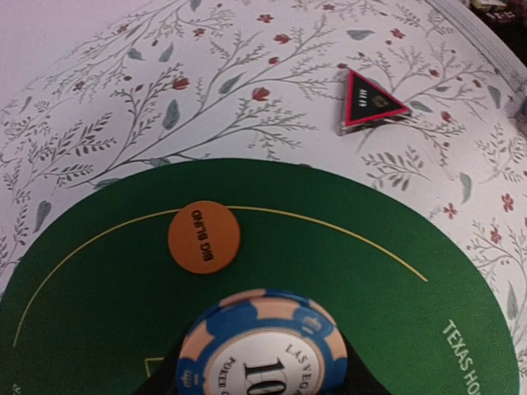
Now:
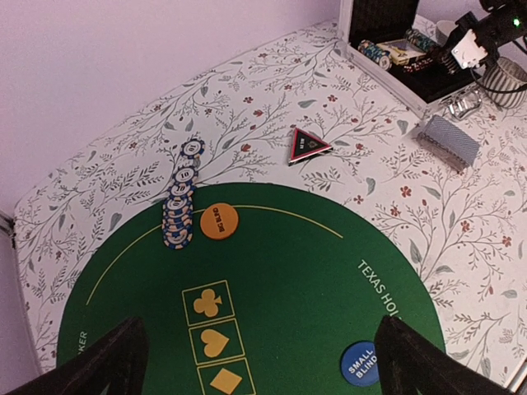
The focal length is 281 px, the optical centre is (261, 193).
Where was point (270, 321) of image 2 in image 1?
out of view
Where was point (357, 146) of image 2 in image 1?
[443, 115]
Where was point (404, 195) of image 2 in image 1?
[506, 208]
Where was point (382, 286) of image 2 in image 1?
[469, 360]
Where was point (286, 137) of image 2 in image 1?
[333, 82]
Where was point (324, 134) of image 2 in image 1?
[394, 87]
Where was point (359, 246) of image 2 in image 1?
[448, 296]
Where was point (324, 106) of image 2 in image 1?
[388, 43]
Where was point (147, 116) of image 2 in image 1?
[106, 41]
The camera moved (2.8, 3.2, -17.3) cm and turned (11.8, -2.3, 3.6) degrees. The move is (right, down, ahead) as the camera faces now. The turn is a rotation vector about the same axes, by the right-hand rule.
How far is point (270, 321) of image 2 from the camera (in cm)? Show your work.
Same point in image 1: out of view, so can't triangulate
Depth by eye ≈ 27.7 cm
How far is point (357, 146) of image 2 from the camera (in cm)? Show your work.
Same point in image 1: (443, 115)
Lens distortion: too large to triangulate
Depth by eye ≈ 38.2 cm
